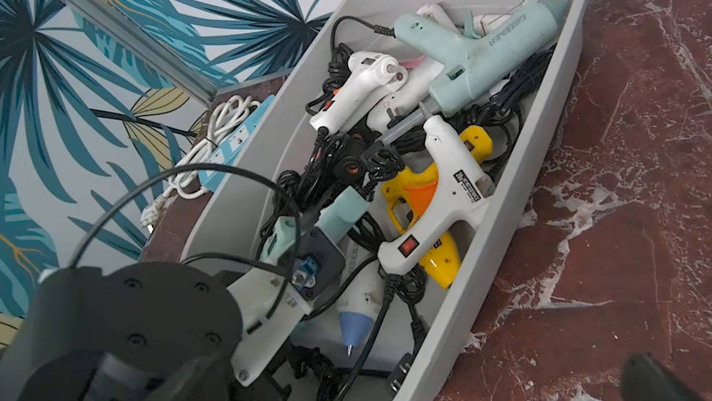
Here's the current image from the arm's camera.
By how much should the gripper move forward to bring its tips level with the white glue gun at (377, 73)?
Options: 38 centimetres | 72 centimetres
38 centimetres
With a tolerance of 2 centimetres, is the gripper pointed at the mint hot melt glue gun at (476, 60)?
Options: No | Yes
No
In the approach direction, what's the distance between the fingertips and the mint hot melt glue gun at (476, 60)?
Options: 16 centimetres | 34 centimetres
34 centimetres
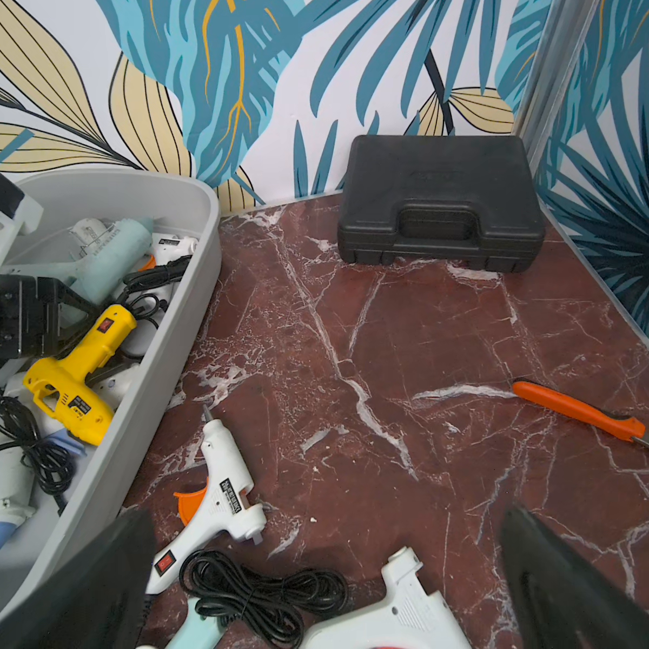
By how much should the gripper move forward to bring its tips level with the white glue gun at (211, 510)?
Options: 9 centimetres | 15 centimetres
15 centimetres
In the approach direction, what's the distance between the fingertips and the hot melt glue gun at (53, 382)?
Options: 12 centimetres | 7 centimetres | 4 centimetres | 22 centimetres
22 centimetres
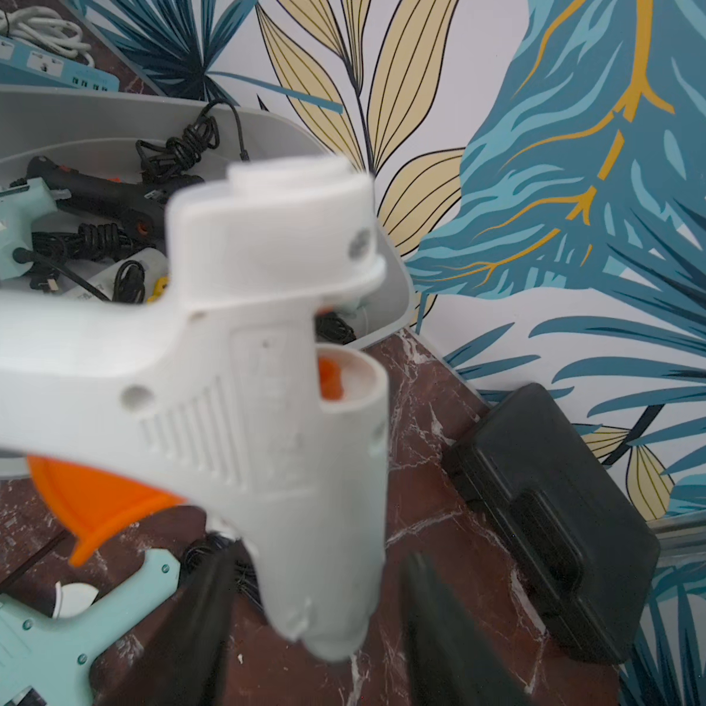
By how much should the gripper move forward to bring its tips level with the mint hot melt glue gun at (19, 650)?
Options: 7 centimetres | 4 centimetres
7 centimetres
